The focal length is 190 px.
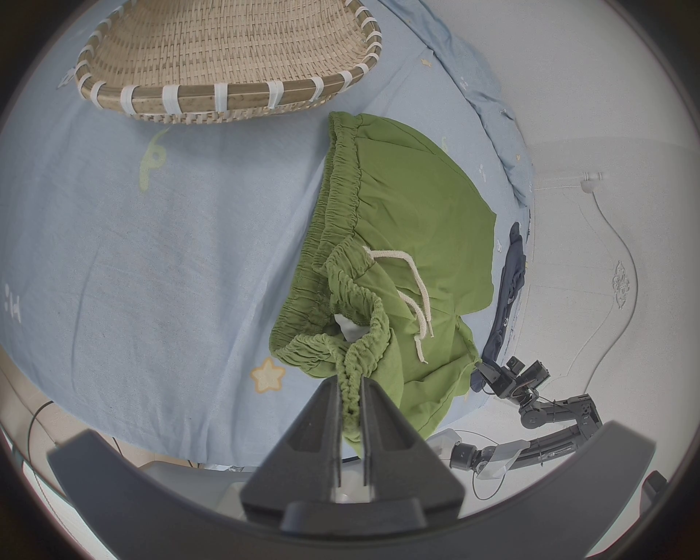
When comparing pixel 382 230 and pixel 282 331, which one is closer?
pixel 282 331

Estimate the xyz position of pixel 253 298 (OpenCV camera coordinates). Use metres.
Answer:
(-0.081, 0.015, 0.148)

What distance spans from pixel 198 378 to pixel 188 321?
0.173 ft

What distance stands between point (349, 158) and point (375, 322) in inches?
5.83

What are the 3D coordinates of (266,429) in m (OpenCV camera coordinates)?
(-0.090, 0.161, 0.161)

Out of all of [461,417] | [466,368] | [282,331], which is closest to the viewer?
[282,331]

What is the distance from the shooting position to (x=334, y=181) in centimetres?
15.5

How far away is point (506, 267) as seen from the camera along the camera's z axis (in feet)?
1.779

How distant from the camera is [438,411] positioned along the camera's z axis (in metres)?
0.241

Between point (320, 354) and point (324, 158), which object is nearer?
point (320, 354)

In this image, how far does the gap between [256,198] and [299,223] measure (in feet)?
0.141

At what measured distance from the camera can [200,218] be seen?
0.389 feet

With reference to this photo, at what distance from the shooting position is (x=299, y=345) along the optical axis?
0.117m

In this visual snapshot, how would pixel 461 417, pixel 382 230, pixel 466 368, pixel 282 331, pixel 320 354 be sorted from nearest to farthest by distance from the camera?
pixel 320 354
pixel 282 331
pixel 382 230
pixel 466 368
pixel 461 417

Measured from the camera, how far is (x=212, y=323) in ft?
0.430

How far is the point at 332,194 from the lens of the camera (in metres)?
0.155

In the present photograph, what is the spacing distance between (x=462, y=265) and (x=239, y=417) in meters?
0.380

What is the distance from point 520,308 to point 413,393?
94.9 centimetres

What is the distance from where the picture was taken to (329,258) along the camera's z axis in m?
0.147

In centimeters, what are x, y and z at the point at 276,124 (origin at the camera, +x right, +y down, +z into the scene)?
(-6.7, -14.3, 13.6)

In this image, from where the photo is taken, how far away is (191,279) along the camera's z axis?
0.394 ft

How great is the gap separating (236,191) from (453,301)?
1.087 feet
